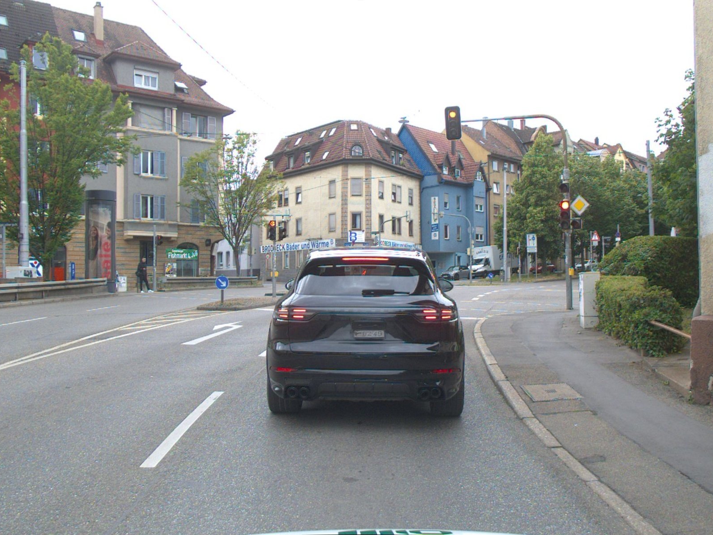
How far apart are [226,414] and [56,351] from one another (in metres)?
6.00

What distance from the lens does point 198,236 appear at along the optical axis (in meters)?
57.9

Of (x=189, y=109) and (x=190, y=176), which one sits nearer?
(x=190, y=176)

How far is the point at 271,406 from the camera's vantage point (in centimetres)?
746

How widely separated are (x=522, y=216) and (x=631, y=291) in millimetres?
56946

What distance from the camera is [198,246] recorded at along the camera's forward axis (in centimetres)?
5776

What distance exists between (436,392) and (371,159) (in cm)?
6412

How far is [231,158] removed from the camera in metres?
53.5

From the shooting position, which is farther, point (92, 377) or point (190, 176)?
point (190, 176)

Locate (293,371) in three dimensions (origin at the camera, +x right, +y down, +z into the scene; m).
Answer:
(-0.58, 0.91, 6.61)

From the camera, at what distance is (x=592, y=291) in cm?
1398

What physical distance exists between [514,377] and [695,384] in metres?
2.23

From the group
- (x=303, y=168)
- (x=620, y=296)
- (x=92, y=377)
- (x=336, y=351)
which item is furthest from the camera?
(x=303, y=168)

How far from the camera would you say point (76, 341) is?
13.4 m

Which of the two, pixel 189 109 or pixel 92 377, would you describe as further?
pixel 189 109

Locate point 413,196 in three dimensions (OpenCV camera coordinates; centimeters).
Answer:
(621, -740, 7868)

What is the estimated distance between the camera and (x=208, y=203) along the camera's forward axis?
54.3 meters

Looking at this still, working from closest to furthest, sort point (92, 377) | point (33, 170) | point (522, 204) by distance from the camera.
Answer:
point (92, 377) < point (33, 170) < point (522, 204)

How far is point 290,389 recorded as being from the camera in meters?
6.70

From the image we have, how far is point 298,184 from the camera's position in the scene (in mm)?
76176

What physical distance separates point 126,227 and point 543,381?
4931 cm

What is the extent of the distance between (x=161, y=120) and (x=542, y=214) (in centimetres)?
3327

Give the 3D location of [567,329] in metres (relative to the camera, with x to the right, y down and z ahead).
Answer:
(4.10, 1.15, 14.00)
